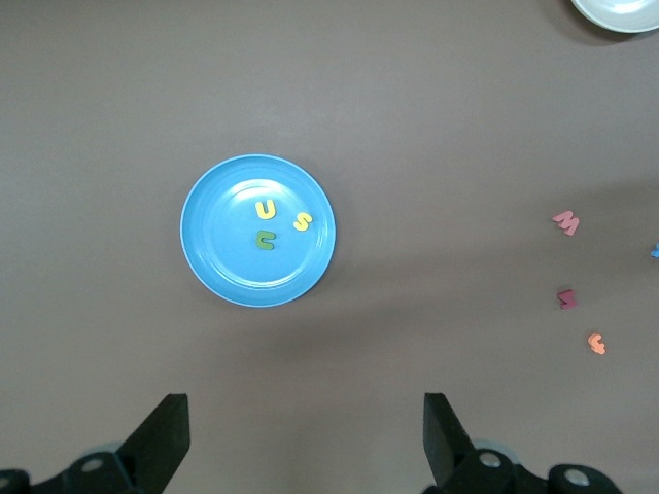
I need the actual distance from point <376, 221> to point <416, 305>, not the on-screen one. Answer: 13.1 cm
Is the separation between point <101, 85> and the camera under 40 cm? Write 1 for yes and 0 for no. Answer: 0
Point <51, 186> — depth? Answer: 51.3 cm
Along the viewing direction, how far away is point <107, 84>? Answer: 49.7 cm
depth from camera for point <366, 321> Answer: 56.2 cm
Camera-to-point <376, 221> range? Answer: 54.0 cm
